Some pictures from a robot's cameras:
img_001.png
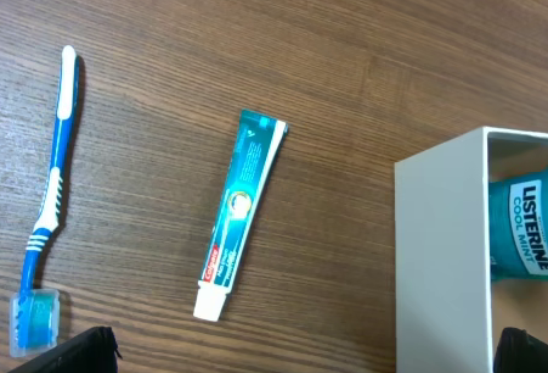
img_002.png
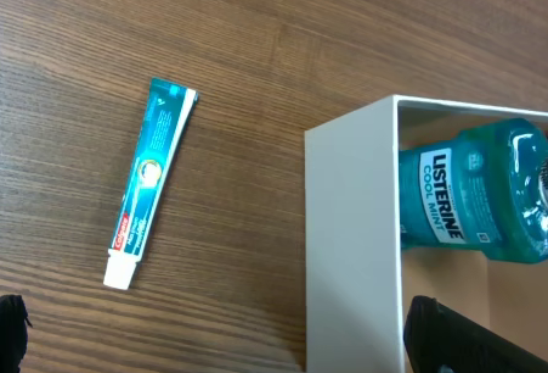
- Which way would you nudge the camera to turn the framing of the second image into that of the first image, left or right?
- left
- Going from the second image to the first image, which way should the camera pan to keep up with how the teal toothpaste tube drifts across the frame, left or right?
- right
